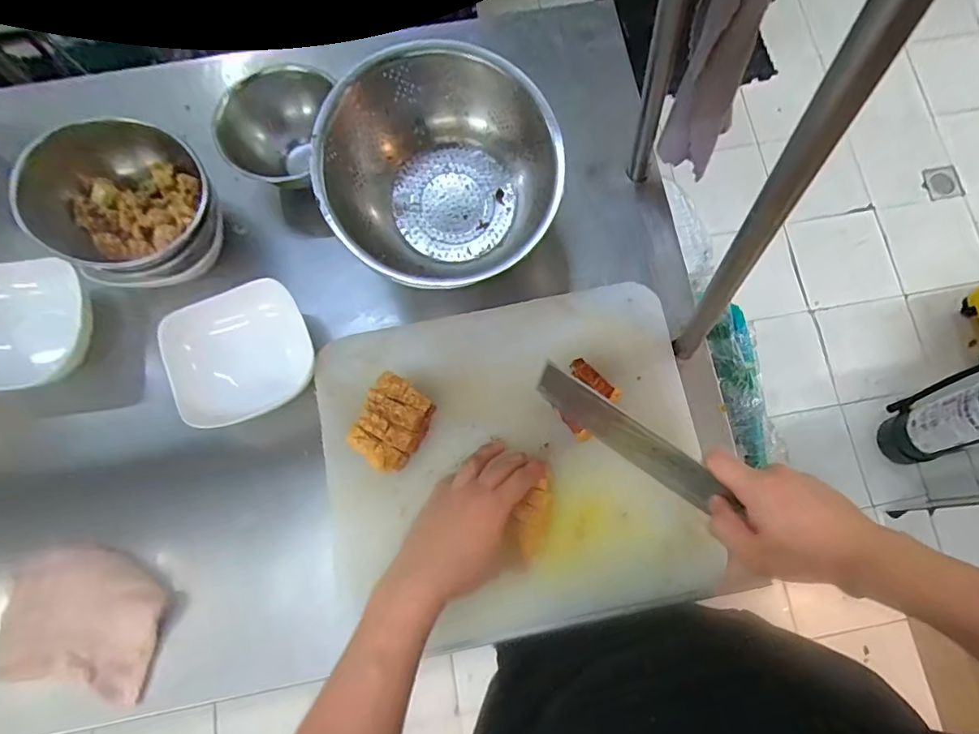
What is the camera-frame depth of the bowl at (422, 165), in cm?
54.0
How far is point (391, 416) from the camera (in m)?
0.489
